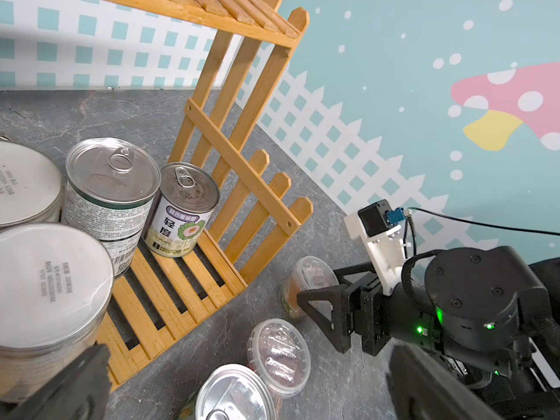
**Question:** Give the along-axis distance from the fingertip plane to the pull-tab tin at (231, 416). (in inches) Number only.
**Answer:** 3.1

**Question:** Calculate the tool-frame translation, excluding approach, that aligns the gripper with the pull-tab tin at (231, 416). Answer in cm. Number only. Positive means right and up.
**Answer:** -1.2, -17.3

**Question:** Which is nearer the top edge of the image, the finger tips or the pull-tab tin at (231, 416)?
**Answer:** the finger tips

